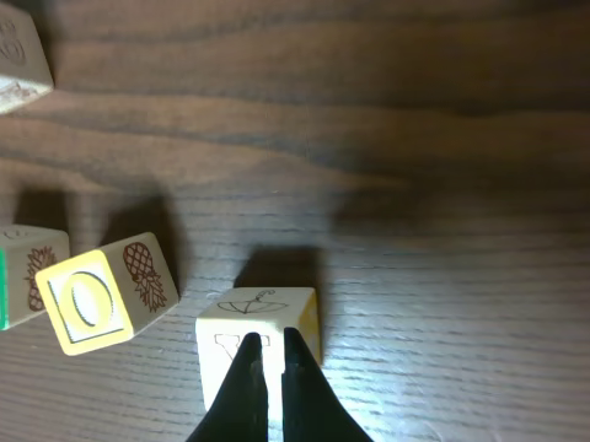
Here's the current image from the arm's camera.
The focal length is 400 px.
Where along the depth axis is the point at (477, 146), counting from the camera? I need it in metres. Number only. 0.119
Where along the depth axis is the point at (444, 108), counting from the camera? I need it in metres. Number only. 0.120
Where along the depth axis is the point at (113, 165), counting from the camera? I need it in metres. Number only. 0.144
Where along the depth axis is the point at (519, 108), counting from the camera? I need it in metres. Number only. 0.116
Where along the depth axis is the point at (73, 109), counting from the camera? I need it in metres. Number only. 0.144
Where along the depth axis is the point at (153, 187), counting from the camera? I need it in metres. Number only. 0.142
